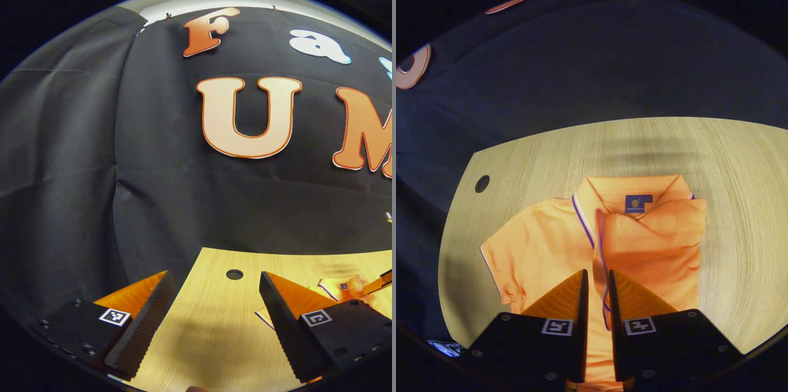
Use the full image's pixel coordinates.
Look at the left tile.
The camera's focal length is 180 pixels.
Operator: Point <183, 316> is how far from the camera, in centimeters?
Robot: 32.0 cm
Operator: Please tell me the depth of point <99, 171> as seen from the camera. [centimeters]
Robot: 49.7 cm
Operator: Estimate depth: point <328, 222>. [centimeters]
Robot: 44.8 cm
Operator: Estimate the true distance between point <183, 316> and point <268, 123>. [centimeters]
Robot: 63.1 cm
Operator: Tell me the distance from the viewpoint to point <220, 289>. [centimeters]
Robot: 41.6 cm
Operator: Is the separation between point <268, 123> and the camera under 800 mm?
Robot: yes
